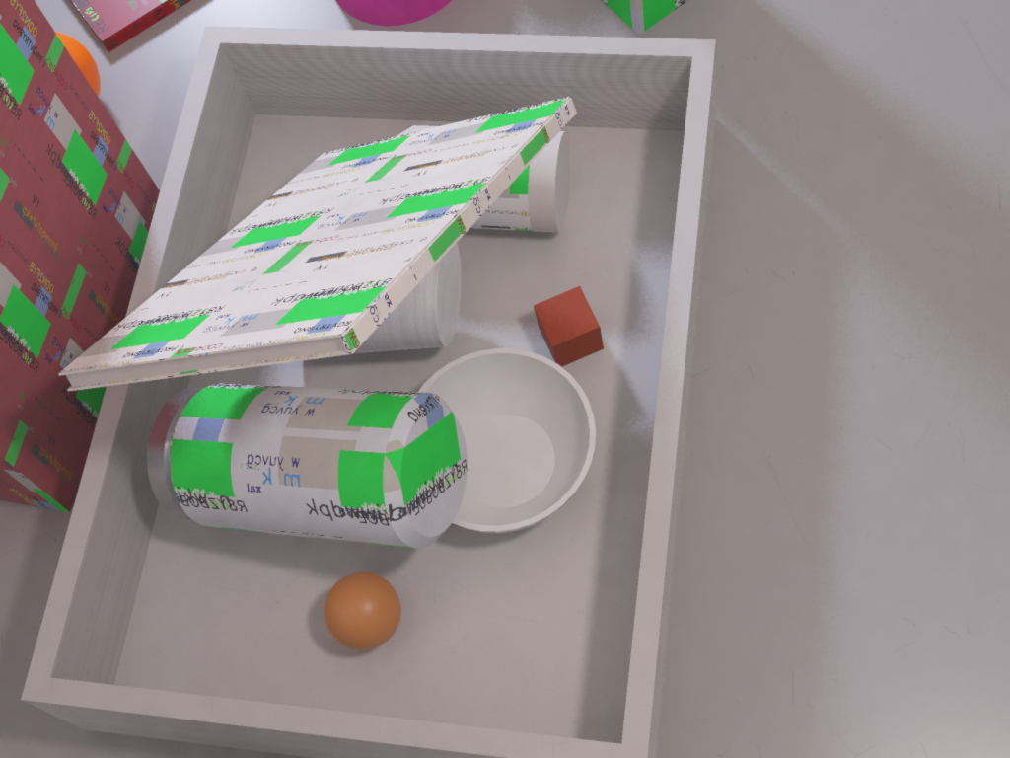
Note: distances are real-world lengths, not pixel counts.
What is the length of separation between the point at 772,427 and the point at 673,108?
0.201m

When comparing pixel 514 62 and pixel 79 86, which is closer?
pixel 79 86

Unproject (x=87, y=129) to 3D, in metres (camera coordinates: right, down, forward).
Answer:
(-0.224, -0.134, 0.759)

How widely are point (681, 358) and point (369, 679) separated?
0.757 feet

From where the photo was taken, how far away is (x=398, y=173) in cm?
71.4

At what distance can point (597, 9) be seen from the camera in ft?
2.944

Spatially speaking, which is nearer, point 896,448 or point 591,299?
point 896,448

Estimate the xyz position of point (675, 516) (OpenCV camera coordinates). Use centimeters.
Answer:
(8.6, 7.0, 71.5)

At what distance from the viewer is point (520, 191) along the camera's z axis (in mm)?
787

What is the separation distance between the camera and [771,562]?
0.733 metres

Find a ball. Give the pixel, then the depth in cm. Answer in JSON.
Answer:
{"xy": [362, 611], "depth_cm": 70.9}

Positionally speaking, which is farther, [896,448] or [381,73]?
[381,73]

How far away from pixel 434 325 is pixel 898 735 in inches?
12.28

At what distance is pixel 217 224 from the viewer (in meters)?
0.846

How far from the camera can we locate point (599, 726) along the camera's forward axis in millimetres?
707

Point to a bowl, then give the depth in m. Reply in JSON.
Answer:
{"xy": [516, 435], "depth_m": 0.775}

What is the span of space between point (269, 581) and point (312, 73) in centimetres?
30.4

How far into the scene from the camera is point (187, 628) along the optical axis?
0.758 meters

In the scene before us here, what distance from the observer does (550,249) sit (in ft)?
2.708
